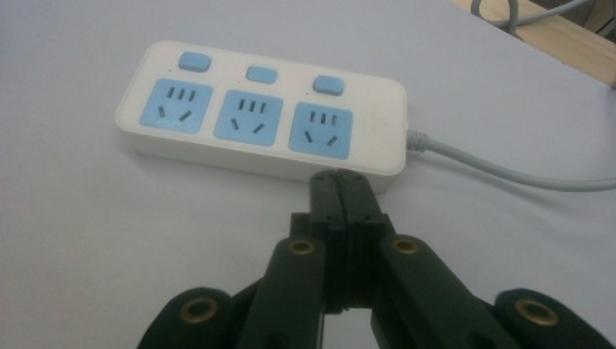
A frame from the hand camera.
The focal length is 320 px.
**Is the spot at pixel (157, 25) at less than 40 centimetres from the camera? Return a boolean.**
true

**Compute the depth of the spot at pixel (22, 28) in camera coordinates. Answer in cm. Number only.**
23.1

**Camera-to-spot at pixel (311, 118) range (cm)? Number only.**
18.6

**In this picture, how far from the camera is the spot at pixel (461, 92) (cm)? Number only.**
24.7

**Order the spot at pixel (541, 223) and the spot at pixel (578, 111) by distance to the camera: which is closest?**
spot at pixel (541, 223)

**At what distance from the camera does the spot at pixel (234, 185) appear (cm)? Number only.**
19.7

